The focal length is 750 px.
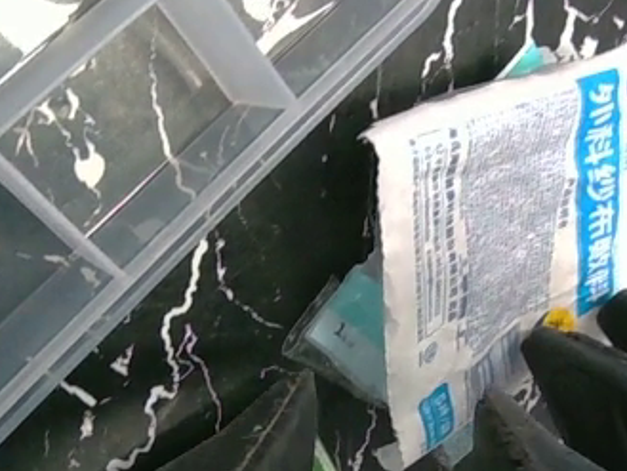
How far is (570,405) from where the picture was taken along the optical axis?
177mm

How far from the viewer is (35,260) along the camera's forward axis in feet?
0.50

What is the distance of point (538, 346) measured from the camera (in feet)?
0.61

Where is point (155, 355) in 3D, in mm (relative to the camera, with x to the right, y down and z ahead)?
(-34, 27, 167)

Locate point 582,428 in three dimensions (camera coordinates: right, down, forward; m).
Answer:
(0.066, 0.047, 0.174)

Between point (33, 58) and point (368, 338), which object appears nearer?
point (33, 58)

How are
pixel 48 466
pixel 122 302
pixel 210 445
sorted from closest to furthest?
pixel 210 445 → pixel 122 302 → pixel 48 466

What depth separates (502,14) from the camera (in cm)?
20.0

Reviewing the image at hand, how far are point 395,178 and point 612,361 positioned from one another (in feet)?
0.23

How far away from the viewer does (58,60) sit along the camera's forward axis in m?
0.15

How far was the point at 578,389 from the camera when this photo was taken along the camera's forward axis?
17.3 cm

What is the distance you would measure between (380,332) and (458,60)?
2.91 inches

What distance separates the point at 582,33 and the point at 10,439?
183mm

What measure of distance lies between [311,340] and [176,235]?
5.6 cm

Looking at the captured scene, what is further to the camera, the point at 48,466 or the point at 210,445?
the point at 48,466

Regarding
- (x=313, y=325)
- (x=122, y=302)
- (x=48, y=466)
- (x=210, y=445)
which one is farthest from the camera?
(x=313, y=325)

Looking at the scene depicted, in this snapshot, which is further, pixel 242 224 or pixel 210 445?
pixel 242 224

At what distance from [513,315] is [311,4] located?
8.8 centimetres

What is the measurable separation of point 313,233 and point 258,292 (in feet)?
0.06

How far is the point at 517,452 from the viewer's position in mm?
99

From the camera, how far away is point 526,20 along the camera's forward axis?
0.20 metres

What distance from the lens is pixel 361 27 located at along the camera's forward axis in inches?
6.29

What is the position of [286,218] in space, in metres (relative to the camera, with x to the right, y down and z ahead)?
(-0.006, -0.004, 0.178)
